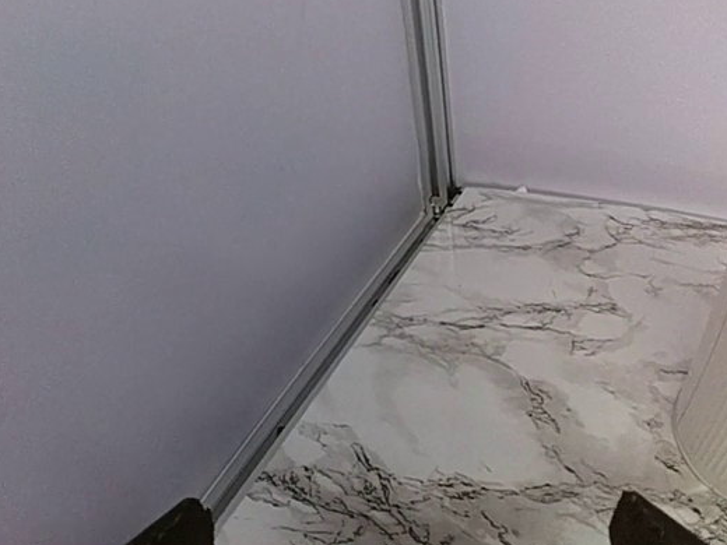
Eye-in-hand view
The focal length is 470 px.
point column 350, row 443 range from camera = 24.9 centimetres
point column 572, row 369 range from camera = 26.0 centimetres
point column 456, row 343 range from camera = 29.8 centimetres
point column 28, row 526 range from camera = 17.2 centimetres
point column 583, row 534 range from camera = 17.7 centimetres
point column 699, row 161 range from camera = 37.3 centimetres
